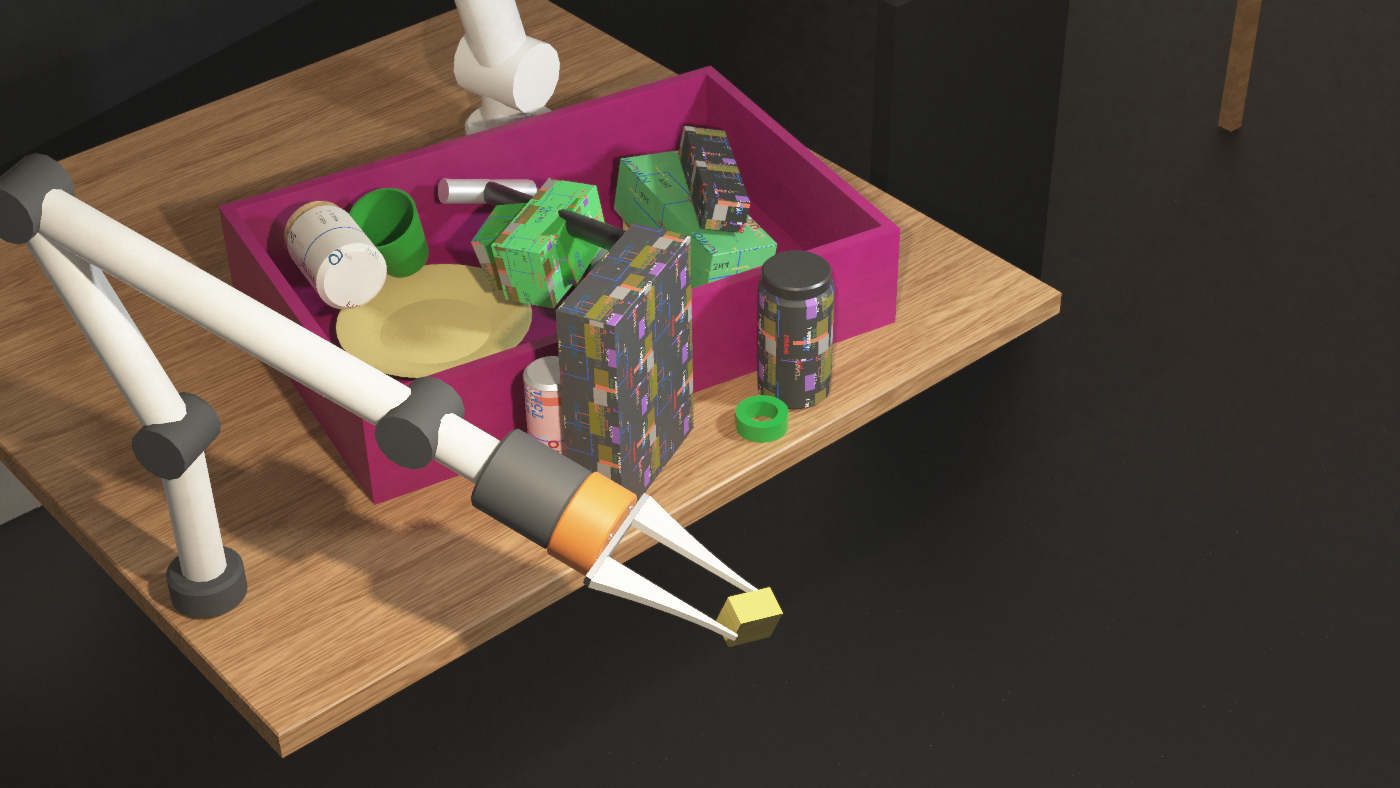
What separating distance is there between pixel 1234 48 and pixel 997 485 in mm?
1280

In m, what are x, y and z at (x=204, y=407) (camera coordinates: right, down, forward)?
(-0.428, 0.012, 1.841)

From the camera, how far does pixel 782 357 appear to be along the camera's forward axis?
6.956ft

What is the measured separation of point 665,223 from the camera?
7.560ft

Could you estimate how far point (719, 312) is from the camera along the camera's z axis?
2144mm

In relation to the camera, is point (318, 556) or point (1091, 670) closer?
point (318, 556)

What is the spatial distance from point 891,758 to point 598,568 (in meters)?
1.422

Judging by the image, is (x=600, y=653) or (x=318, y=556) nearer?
(x=318, y=556)

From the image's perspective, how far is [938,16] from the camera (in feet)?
10.895

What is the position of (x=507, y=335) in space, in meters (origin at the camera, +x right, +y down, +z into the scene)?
(-0.203, -0.062, 2.245)

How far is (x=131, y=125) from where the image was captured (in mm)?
4432

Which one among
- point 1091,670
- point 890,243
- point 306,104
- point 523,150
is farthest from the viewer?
point 1091,670

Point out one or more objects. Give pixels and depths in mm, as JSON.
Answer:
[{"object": "cup", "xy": [393, 229], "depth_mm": 2332}]

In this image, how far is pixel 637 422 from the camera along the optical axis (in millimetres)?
1998

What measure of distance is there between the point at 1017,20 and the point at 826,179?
1289mm

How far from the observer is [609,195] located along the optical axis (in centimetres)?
248.3

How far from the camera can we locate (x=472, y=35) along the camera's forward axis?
2.443 m

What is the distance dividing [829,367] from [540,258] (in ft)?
1.034
